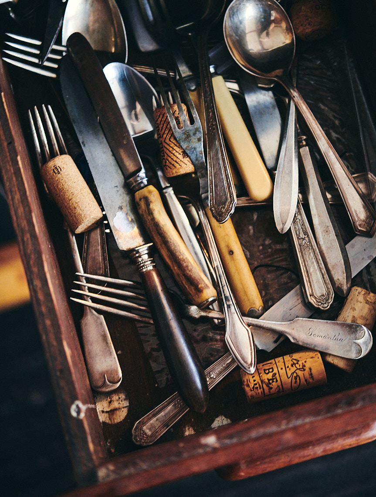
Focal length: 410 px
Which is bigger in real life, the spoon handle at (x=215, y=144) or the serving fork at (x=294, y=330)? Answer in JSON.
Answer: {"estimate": "serving fork"}
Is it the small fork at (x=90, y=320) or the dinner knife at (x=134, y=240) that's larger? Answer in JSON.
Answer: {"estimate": "dinner knife"}
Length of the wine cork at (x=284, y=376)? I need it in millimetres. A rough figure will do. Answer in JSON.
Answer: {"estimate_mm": 46}
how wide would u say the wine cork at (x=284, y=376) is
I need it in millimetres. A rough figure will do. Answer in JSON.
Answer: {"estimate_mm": 21}
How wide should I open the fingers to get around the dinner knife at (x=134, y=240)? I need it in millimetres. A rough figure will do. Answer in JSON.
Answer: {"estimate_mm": 17}
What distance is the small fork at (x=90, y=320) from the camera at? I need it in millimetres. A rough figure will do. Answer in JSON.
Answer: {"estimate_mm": 242}
